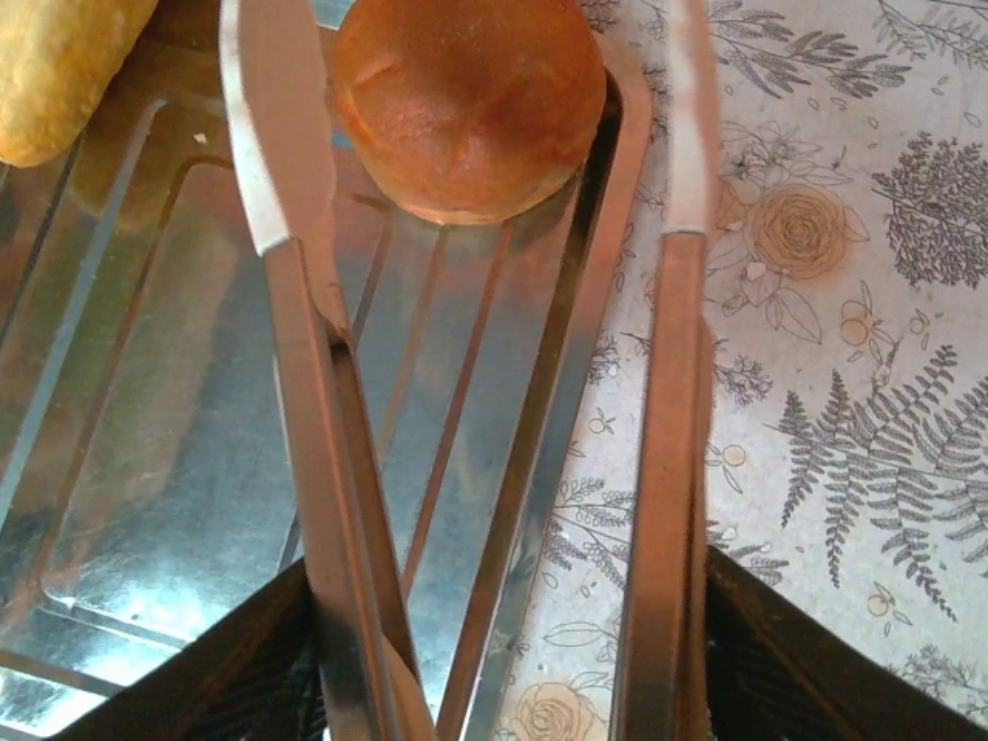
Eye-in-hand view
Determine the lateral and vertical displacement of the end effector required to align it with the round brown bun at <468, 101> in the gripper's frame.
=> 0.011 m left and 0.064 m up.
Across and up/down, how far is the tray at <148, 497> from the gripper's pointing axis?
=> 0.129 m left and 0.066 m down.
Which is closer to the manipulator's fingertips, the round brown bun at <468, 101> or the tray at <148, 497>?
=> The round brown bun.
